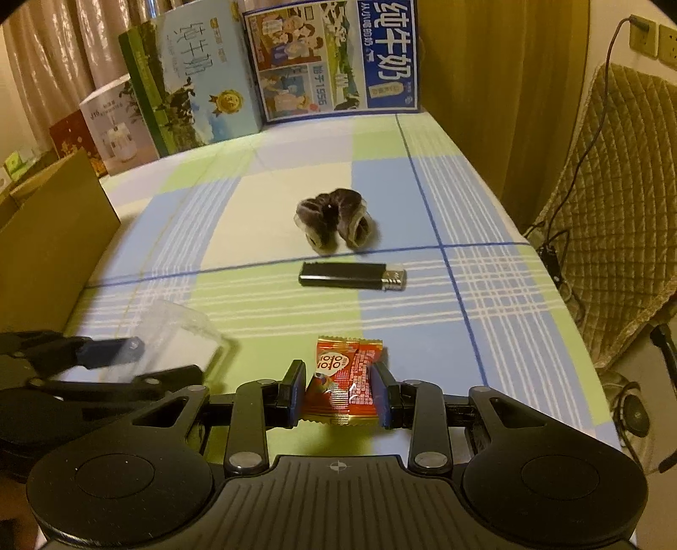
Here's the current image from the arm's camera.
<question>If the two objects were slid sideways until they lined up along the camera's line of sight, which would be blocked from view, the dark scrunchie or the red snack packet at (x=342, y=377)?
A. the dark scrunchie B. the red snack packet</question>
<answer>A.</answer>
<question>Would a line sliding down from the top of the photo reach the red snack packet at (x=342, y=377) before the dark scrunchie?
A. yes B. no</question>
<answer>B.</answer>
